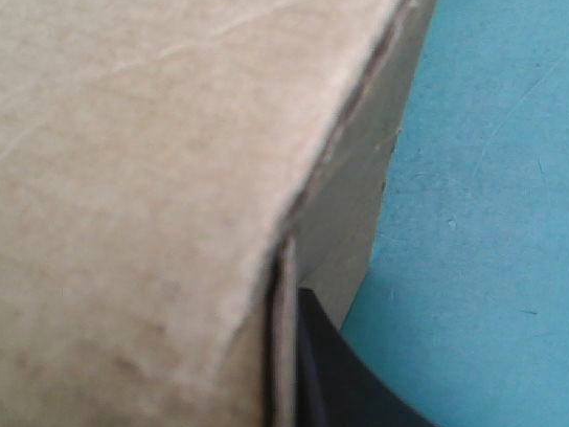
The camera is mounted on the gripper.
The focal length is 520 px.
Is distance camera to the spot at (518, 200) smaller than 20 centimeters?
nope
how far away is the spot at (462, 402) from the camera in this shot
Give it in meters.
The spot at (462, 402) sits about 0.217 meters away.
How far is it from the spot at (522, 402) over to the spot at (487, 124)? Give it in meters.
Best guess: 0.124 meters.
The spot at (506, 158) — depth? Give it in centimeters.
About 24.5 centimeters.
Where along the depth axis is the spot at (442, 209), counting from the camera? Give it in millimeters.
Looks like 243 millimeters.
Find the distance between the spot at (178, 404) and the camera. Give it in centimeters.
Roughly 7.3 centimeters.
